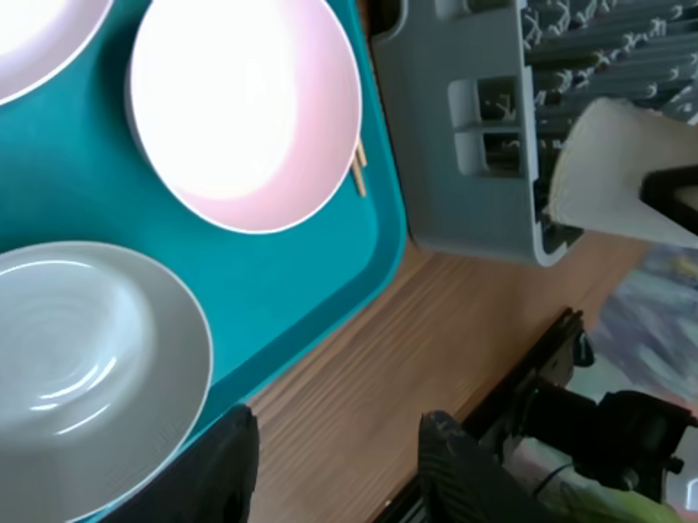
horizontal and vertical end effector correction for the large teal tray at (7, 179) = left 13.9 cm, up 1.7 cm
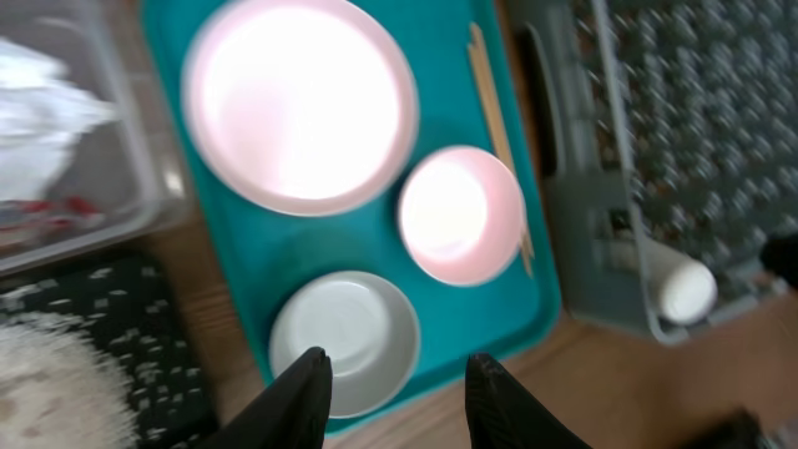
horizontal and vertical end effector correction for the white bowl at (301, 95) = left 8.6 cm, up 1.9 cm
